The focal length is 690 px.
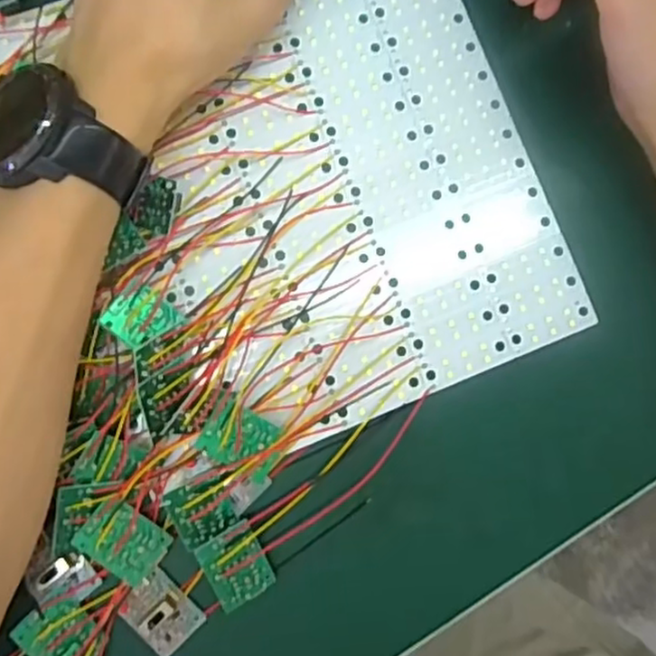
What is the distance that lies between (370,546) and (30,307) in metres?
0.190

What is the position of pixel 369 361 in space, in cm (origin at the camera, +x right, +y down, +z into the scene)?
(1.9, 1.5, 33.0)

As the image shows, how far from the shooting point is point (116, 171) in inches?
10.50

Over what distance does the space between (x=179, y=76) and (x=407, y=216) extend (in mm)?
126

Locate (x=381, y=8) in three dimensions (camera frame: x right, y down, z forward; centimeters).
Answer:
(2.6, -16.1, 33.6)

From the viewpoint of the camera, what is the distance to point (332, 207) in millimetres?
330

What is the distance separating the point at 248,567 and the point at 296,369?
0.091m

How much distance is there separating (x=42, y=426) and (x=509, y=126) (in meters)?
0.254

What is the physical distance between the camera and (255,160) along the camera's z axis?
327 mm

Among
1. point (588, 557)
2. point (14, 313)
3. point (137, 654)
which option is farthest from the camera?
point (588, 557)

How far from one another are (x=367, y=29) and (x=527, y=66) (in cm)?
8.4

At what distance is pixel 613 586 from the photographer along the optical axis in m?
1.115

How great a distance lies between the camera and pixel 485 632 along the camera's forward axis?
474mm

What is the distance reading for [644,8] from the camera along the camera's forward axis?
0.917 ft

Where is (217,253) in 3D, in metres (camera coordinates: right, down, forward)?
(-0.053, -0.036, 0.323)

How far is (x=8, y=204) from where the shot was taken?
25.2 cm

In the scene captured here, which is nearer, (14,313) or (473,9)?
(14,313)

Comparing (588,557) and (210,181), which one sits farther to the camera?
(588,557)

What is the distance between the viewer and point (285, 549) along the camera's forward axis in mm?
328

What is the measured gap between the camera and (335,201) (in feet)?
1.086

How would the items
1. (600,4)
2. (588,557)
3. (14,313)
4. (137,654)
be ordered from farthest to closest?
(588,557), (137,654), (600,4), (14,313)

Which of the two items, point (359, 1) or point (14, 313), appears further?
point (359, 1)

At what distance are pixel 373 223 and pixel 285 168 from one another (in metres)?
0.050
